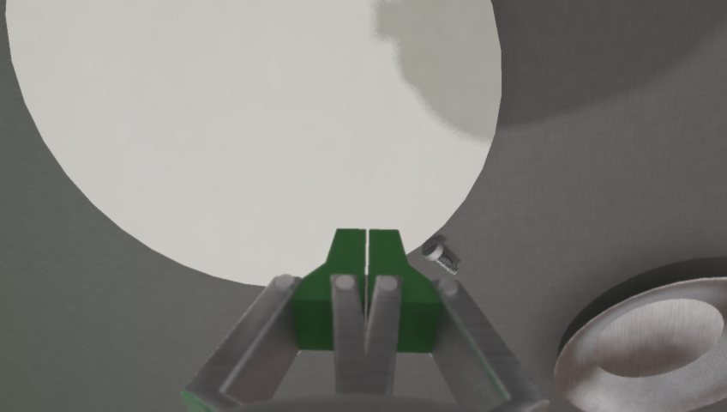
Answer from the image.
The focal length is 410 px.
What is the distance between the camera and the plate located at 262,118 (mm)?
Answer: 230 mm
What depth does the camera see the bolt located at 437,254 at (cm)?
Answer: 27.0 cm
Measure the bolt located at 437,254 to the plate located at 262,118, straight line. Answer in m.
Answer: 0.140 m
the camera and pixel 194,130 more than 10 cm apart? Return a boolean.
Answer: True
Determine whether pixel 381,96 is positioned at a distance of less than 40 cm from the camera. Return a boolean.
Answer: True
